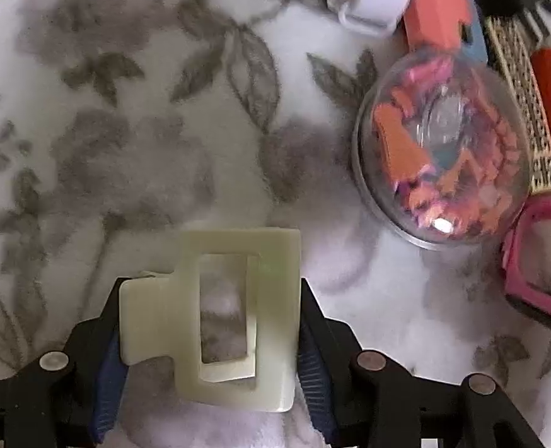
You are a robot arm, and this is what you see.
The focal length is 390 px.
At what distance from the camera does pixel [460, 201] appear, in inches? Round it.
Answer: 5
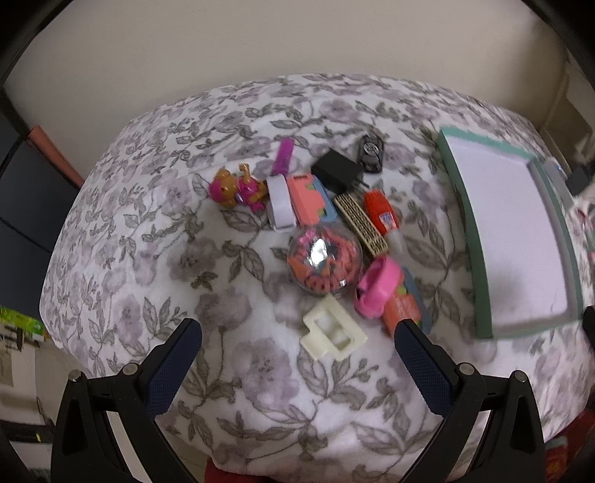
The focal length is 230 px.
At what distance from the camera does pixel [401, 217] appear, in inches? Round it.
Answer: 9
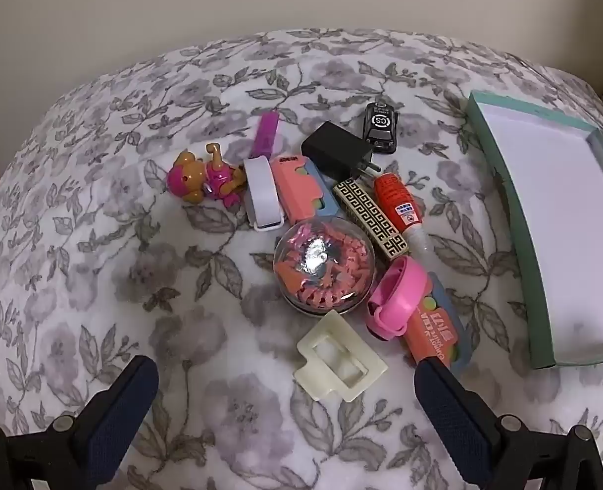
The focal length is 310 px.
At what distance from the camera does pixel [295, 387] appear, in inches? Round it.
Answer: 7
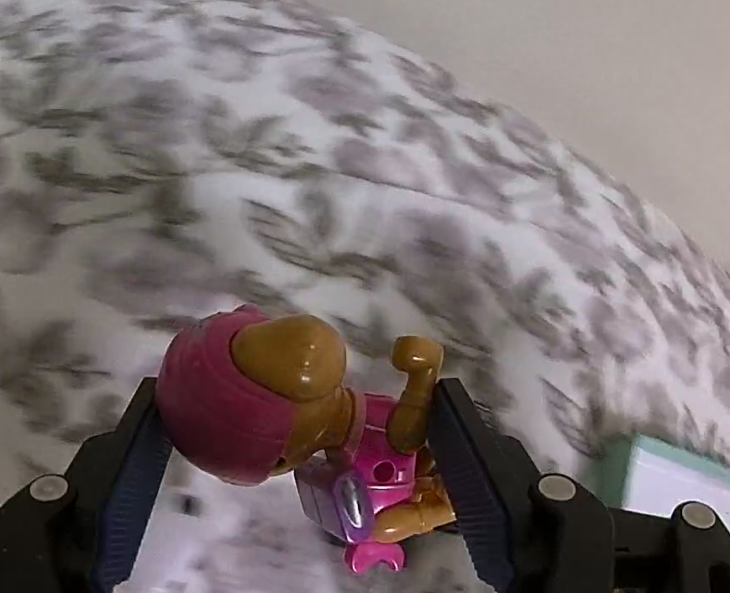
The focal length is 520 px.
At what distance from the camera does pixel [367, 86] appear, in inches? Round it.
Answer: 14
